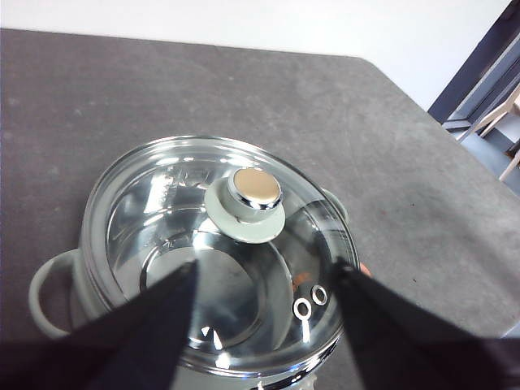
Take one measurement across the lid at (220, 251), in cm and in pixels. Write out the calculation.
True span ≈ 23.8 cm
Opposite edges: (107, 170), (337, 336)
Span in pixels = √((337 - 107)² + (336 - 170)²) = 284 px
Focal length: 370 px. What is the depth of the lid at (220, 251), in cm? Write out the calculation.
Depth = focal length × true span / span in pixels = 370 × 23.8 / 284 = 31.0 cm
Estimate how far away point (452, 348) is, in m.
0.064
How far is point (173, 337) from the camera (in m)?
0.105
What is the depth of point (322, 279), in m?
0.354
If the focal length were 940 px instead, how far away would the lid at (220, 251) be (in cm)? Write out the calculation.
Depth = focal length × true span / span in pixels = 940 × 23.8 / 284 = 78.8 cm
